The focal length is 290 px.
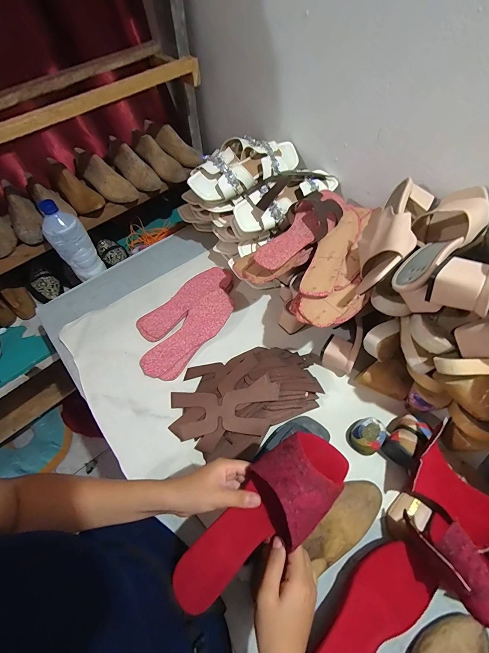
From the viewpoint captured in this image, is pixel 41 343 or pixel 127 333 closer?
pixel 127 333

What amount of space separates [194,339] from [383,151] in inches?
21.10

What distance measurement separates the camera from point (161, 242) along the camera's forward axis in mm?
821

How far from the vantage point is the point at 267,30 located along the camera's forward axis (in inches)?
24.31

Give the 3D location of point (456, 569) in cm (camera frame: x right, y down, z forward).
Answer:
(25.3, 29.0, 34.5)

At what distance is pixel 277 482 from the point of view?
331 millimetres

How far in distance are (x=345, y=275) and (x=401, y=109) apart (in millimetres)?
318

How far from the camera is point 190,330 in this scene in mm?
629

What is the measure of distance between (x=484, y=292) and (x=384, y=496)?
35.9cm

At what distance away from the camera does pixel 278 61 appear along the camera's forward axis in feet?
2.093

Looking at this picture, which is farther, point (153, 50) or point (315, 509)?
point (153, 50)

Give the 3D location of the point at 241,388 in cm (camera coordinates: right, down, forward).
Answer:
(-0.6, 11.3, 53.0)

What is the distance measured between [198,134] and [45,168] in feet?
1.637

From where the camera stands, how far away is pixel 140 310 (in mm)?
686

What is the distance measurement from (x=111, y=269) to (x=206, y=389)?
448 millimetres

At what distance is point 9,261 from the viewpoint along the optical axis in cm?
71.9

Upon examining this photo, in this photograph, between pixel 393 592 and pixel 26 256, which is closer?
pixel 393 592

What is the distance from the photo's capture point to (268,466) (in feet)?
1.141

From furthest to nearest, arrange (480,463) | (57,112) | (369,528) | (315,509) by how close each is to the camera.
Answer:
(57,112)
(480,463)
(369,528)
(315,509)

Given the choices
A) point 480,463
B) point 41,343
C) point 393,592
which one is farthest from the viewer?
point 41,343

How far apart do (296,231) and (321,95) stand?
311 mm

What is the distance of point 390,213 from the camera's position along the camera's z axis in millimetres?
433

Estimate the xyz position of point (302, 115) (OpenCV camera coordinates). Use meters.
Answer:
(0.133, -0.478, 0.656)
